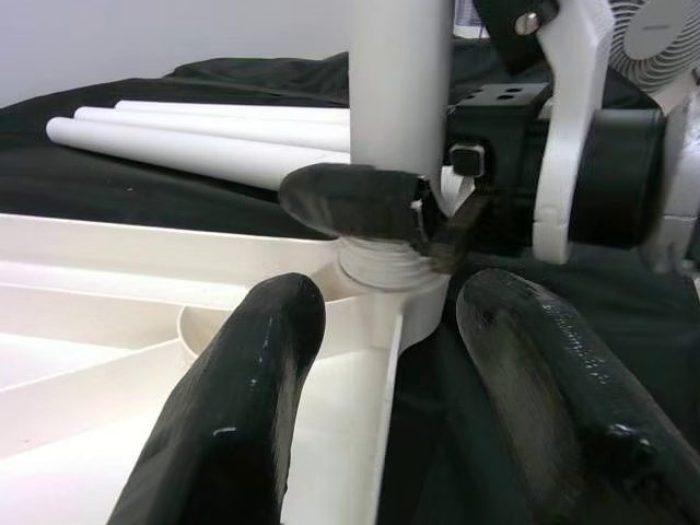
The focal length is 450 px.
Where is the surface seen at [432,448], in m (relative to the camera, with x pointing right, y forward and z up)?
(0.031, 0.174, -0.074)

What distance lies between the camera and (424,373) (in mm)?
201

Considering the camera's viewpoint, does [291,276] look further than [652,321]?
No

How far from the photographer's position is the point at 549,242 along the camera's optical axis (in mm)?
149

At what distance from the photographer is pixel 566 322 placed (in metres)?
0.070

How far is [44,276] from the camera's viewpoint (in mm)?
230

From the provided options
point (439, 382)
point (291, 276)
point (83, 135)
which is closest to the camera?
point (291, 276)

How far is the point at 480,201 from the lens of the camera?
0.514 feet

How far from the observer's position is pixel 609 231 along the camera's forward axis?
14.3 cm

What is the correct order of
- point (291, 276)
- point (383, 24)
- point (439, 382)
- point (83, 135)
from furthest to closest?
point (83, 135) > point (439, 382) > point (383, 24) > point (291, 276)

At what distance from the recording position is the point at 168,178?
33.0 centimetres

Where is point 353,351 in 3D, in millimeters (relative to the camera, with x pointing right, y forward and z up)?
(0, 197, -40)

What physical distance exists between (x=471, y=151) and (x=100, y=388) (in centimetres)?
17.0

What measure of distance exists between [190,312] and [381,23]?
13.9 cm

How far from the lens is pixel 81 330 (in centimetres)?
21.0

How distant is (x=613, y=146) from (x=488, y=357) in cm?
9.0

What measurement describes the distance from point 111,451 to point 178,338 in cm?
4.9

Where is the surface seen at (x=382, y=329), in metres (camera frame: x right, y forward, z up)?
(0.013, 0.193, -0.030)

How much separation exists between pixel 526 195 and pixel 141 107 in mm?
340

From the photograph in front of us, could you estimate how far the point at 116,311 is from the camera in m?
0.205

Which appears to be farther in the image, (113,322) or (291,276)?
(113,322)

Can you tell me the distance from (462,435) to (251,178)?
209mm

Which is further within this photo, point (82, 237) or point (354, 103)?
point (82, 237)
